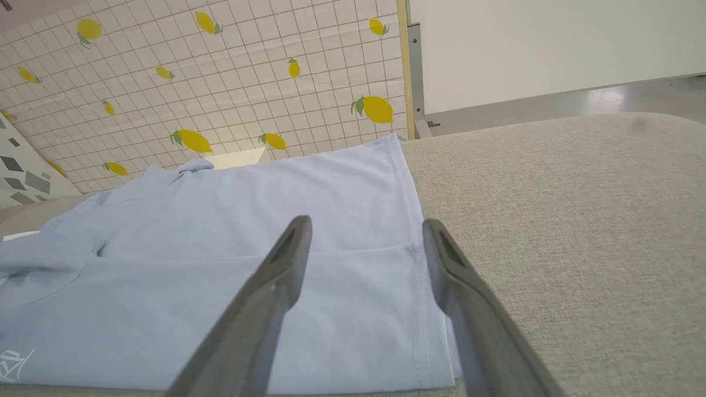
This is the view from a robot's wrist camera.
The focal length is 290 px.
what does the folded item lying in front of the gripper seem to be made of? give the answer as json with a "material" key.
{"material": "fabric"}
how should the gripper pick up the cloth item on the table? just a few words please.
pinch an edge and lift gently
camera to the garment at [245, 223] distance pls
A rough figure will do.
30 cm.
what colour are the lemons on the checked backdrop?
they're yellow with little green leaves.
